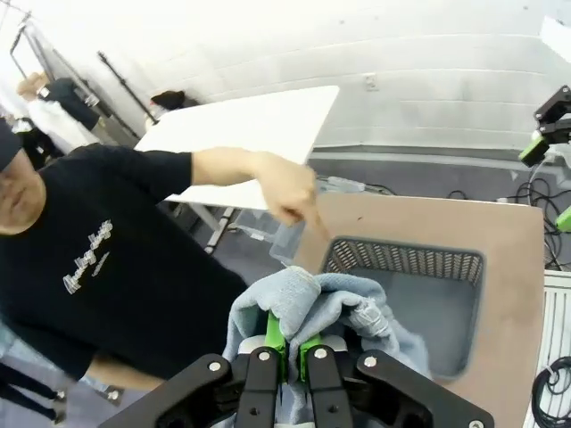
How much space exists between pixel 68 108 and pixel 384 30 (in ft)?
8.03

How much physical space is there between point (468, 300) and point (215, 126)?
121.7cm

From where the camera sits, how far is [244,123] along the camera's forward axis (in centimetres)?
129.3

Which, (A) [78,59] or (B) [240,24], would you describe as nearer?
(B) [240,24]

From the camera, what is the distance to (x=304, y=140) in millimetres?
1065

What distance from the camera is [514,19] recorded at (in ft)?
3.11

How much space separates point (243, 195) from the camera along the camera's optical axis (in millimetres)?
1040

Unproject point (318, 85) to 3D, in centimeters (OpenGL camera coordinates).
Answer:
(20.0, 77.4, -181.5)

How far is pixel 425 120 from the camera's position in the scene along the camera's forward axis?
5.547 ft

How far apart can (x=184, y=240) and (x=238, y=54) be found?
5.051 feet

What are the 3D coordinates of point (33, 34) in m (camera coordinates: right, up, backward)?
(-2.565, 1.847, -2.174)

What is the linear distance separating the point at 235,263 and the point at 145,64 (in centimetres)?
171.0

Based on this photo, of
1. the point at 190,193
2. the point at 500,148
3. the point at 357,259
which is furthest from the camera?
the point at 500,148

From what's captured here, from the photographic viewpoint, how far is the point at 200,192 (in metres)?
1.16

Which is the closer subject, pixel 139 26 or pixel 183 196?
pixel 183 196

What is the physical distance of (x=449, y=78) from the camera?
1.39m

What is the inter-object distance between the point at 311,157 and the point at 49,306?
6.734ft

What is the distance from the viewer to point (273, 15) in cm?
150.0

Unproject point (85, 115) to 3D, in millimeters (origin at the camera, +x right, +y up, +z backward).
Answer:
(-1715, 857, -2321)

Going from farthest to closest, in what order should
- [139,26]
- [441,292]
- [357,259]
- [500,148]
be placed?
[139,26]
[500,148]
[357,259]
[441,292]

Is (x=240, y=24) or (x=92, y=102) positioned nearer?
(x=240, y=24)

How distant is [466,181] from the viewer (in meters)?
1.67

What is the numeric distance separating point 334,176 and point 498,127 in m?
1.10
